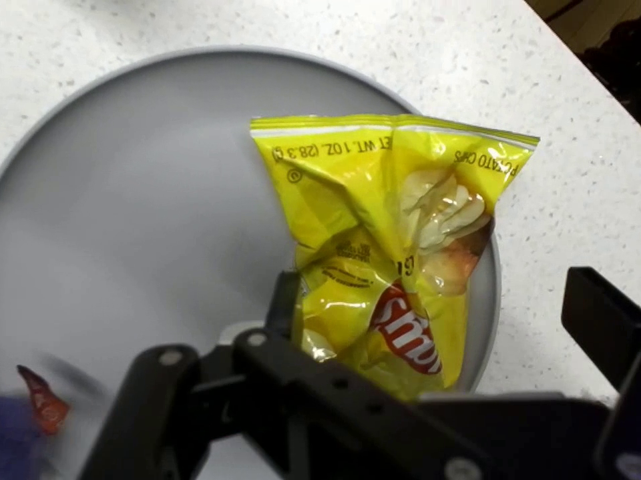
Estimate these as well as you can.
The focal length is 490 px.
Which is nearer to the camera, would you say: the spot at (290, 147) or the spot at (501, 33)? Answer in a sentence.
The spot at (290, 147) sits closer.
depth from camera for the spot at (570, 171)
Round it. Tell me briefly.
26 cm or so.
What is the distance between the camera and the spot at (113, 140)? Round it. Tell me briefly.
23 cm or so.
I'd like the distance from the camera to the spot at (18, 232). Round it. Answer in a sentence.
I'd say 24 cm.
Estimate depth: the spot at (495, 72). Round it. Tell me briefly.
About 24 cm from the camera.
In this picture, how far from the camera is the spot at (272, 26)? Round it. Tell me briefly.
Roughly 23 cm.
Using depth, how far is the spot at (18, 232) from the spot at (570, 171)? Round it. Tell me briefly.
Somewhere around 28 cm.
